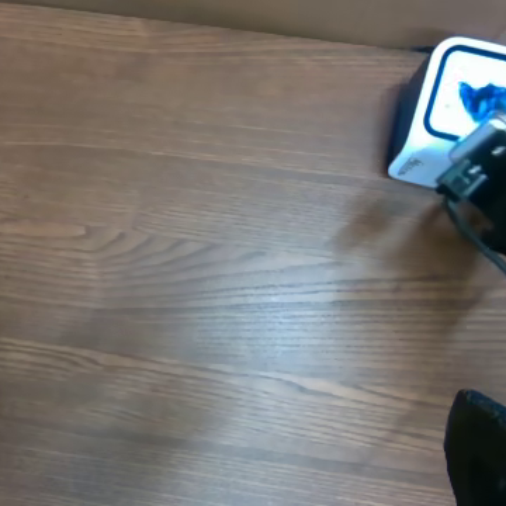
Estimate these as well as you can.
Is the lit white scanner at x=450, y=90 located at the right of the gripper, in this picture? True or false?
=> true
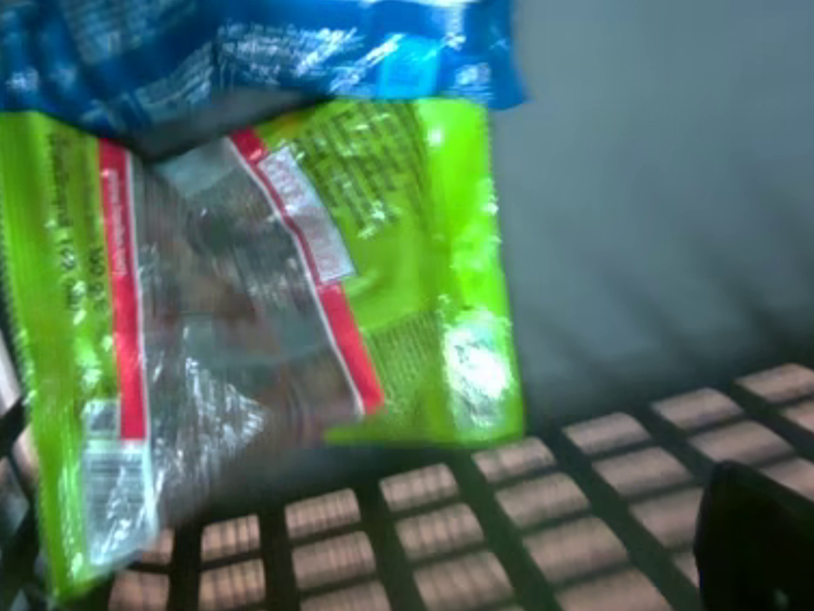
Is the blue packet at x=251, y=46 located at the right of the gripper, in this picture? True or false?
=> false
